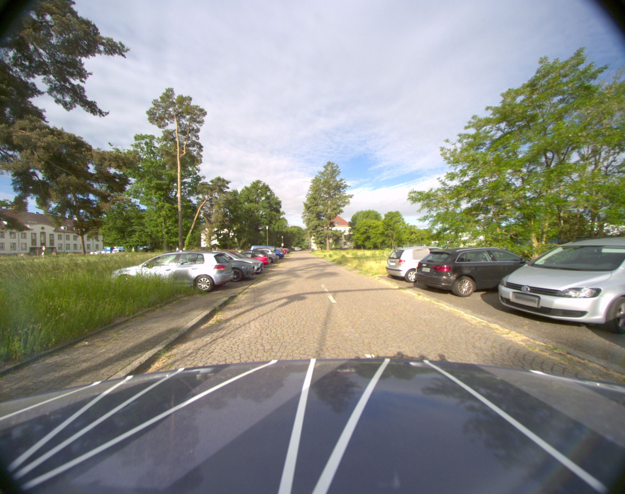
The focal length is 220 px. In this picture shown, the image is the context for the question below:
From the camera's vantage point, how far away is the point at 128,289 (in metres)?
5.36

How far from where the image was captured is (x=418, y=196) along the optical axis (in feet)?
43.5

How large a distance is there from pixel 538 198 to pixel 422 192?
201 inches

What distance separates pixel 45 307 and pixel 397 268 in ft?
32.7

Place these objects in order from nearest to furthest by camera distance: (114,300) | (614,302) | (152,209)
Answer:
(614,302) → (114,300) → (152,209)

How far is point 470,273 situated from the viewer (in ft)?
20.9

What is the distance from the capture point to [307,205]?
72.5m

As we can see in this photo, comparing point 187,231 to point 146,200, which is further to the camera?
point 187,231

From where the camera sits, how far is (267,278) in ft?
41.8

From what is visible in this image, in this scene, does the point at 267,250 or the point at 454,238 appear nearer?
the point at 454,238

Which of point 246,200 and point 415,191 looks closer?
point 415,191

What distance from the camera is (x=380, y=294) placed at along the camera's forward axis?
7.60m

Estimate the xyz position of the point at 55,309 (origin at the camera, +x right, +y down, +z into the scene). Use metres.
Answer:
(-4.37, 1.02, 3.71)

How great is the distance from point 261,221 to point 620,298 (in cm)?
7614

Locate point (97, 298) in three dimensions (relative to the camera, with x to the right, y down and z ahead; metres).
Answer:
(-4.51, 1.01, 4.57)

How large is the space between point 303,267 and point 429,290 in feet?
37.0

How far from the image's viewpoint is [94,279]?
5.06m

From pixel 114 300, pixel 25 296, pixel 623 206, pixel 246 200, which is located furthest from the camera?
pixel 246 200

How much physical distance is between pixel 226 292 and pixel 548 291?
29.7ft

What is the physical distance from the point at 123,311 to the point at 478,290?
29.2 ft

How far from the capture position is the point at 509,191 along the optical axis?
34.5 ft

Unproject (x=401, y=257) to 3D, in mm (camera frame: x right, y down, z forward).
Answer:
(3680, 357, 9175)

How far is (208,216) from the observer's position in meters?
54.8
